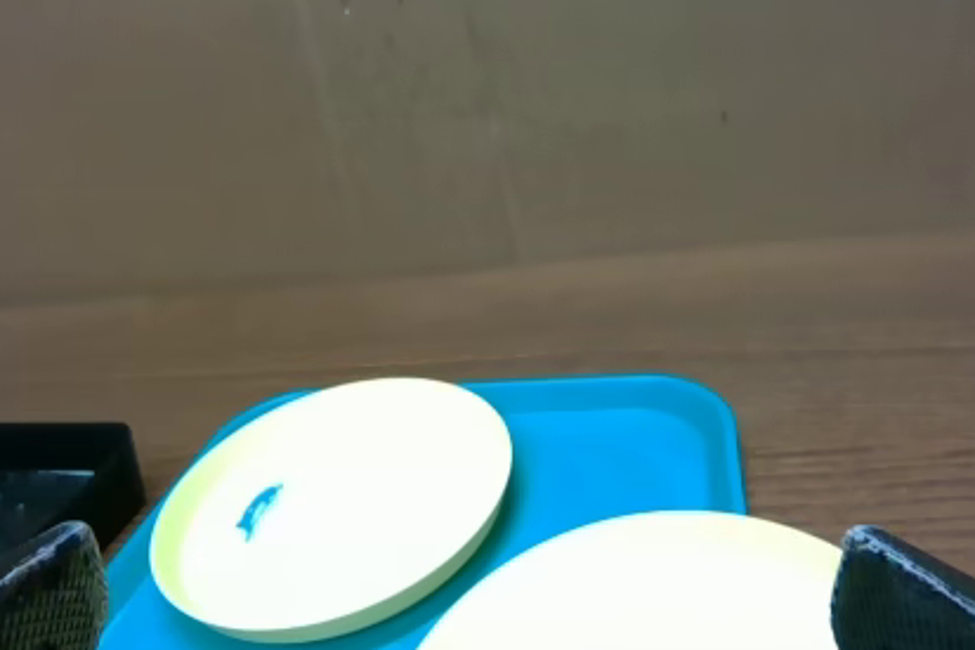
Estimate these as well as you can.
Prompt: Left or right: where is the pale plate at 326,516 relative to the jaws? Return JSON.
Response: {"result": "left"}

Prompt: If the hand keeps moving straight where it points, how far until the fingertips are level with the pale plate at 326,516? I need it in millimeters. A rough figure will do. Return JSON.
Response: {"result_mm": 238}

